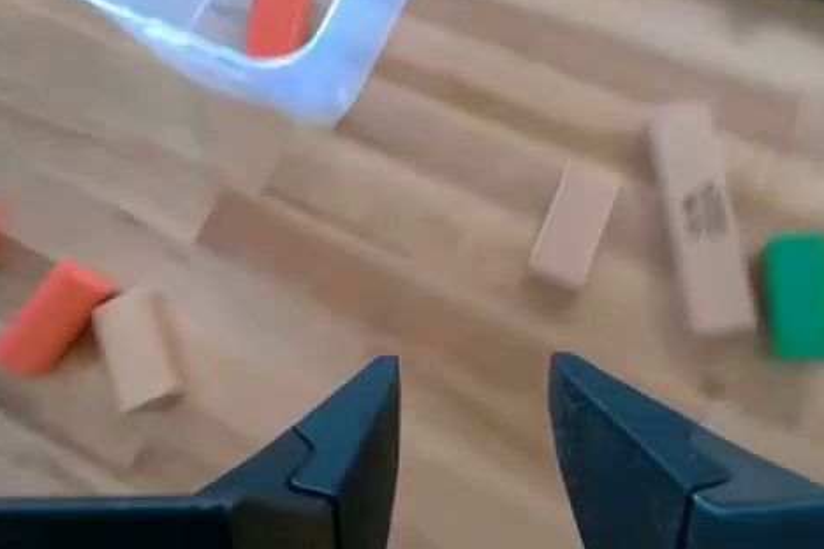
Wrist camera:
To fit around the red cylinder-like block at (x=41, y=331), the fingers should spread 29 mm.
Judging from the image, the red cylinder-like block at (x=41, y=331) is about 68 mm long.
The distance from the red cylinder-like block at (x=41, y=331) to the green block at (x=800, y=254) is 396 mm.
